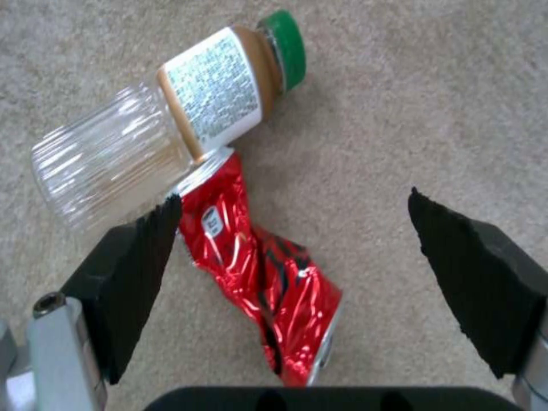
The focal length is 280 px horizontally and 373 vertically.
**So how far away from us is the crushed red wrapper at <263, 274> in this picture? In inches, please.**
I'd say 6.0 in.

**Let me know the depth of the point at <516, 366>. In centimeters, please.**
The camera is 7.5 cm from the point at <516, 366>.

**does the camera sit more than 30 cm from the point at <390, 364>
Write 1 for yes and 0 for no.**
0

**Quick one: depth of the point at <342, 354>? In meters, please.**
Maybe 0.188 m.

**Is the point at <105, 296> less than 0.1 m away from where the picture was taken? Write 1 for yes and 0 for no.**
1

